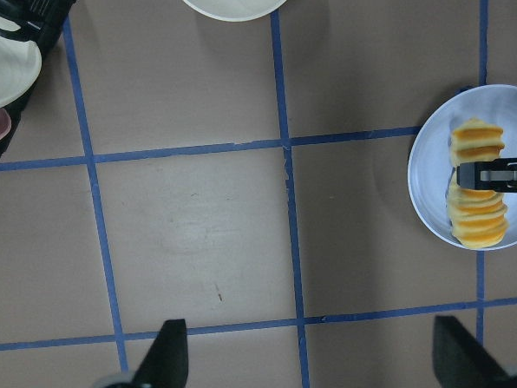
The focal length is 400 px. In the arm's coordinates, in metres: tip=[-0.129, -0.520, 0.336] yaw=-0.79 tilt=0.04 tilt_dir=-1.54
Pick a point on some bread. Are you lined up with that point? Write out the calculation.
Bread: pixel (475, 210)
Where the gripper would land: (280, 189)
Gap right in the picture: about 0.215 m
Gap up in the picture: about -0.019 m
Picture right, in the arm's axes = (cos(yaw), sin(yaw)) = (cos(-0.79), sin(-0.79)) = (0.704, -0.710)
Picture up, in the arm's axes = (-sin(yaw), cos(yaw)) = (0.710, 0.704)
Move = gap right * picture right + gap up * picture up = 0.215 * (0.704, -0.710) + (-0.019) * (0.710, 0.704) = (0.138, -0.166) m
New position = tip + move = (-0.129, -0.520) + (0.138, -0.166) = (0.009, -0.686) m
Distance to move = sqrt(0.138^2 + (-0.166)^2) = 0.216 m
Lined up (within 0.02 m)? 0.216 >= 0.02, so no
